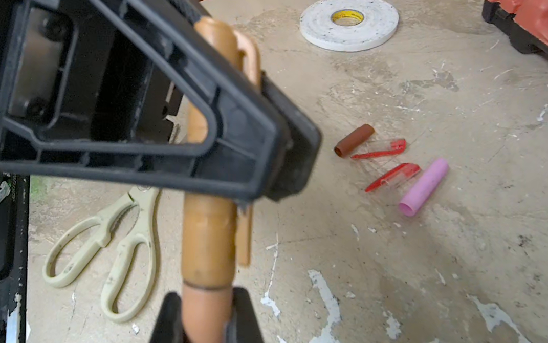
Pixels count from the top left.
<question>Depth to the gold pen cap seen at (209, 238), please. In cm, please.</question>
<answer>about 7.8 cm</answer>
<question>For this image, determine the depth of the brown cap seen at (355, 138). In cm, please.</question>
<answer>about 35.4 cm</answer>
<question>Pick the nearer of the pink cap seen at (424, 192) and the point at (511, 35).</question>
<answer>the pink cap seen at (424, 192)</answer>
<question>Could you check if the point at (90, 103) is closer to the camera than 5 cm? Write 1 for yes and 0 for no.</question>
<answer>0</answer>
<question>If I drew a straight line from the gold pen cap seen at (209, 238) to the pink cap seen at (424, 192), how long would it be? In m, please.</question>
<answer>about 0.268 m</answer>
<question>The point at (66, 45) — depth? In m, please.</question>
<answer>about 0.083 m</answer>
